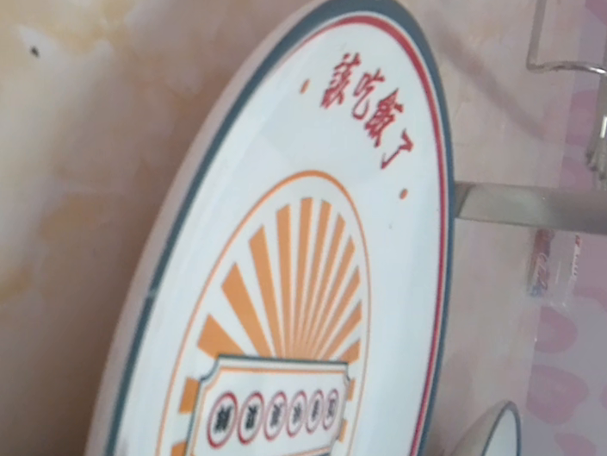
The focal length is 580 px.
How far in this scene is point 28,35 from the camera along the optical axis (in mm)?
74

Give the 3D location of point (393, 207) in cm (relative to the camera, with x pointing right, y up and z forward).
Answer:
(2.4, 0.7, 19.9)

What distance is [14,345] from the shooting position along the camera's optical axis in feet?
0.27

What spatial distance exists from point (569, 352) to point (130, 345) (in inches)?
27.36

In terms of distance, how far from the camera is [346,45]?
13.7cm

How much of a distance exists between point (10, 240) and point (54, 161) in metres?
0.01

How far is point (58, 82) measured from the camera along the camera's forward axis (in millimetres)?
81

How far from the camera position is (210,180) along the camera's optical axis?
0.09 meters

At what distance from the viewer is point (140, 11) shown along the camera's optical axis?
0.313ft

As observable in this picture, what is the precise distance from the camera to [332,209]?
16.6 cm

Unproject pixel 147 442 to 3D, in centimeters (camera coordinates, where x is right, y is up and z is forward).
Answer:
(-2.8, -3.7, 10.7)

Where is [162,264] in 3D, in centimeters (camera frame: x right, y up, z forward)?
(-2.0, -0.5, 8.1)

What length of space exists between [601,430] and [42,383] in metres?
0.70

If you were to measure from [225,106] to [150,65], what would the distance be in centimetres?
1.8

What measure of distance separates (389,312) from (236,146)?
0.12 meters

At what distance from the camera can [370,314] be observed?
0.21 metres

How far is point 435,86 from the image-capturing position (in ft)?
0.61
